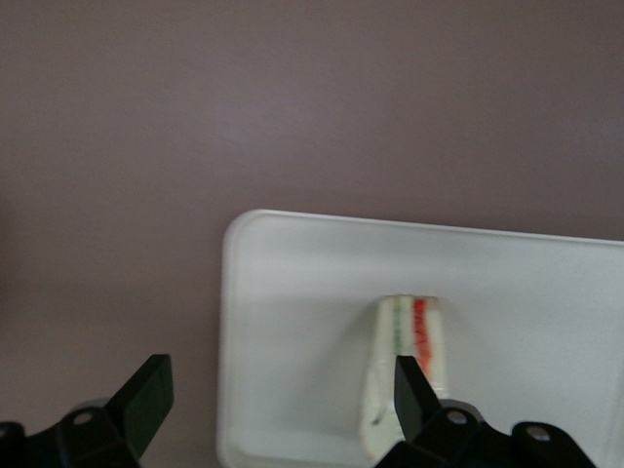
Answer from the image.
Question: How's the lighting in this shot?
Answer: Dim and a bit flat.

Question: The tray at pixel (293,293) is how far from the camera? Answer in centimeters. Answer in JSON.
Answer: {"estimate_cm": 33.8}

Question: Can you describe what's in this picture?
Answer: A wrist camera view shows two black gripper fingers over a white tray on a plain brownish surface, with a pale item inside the tray.

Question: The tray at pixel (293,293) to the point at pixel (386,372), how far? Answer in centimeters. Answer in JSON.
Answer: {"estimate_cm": 10.2}

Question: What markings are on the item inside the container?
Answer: It has a red stripe and a green stripe running along it.

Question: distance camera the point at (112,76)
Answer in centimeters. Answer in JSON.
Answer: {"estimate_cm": 31.2}

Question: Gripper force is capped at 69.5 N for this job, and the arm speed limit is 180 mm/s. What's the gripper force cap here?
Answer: The gripper force is capped at 69.5 N.

